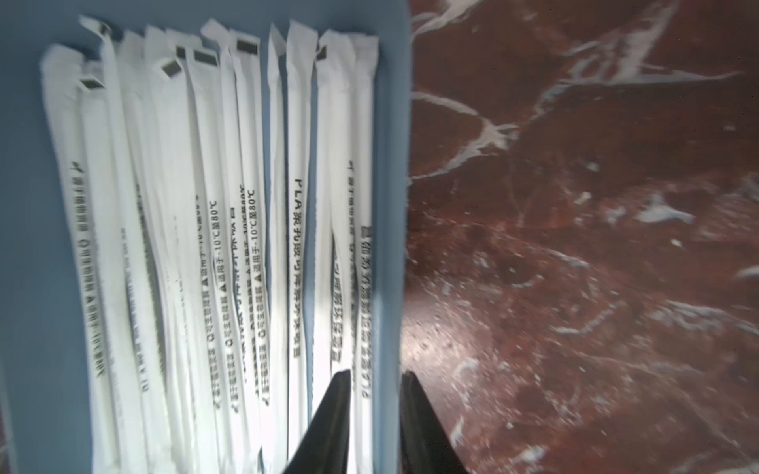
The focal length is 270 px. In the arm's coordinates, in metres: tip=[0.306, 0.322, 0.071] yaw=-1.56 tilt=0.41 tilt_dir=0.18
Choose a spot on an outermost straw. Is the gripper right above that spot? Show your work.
Outermost straw: at (363, 286)
Going straight down, the gripper lands at: (381, 324)
Gap right in the picture ≈ -0.010 m
Gap up in the picture ≈ 0.020 m
Picture right, in the arm's axes = (cos(yaw), sin(yaw)) = (cos(-1.56), sin(-1.56)) = (0.011, -1.000)
Picture up, in the arm's axes = (-sin(yaw), cos(yaw)) = (1.000, 0.011)
Move = gap right × picture right + gap up × picture up = -0.010 × (0.011, -1.000) + 0.020 × (1.000, 0.011) = (0.020, 0.010) m
Target = tip + move = (0.306, 0.322) + (0.020, 0.010) = (0.326, 0.332) m
Distance to move = √(0.020² + 0.010²) = 0.022 m
Lined up (within 0.02 m)? 0.022 ≥ 0.02, so no
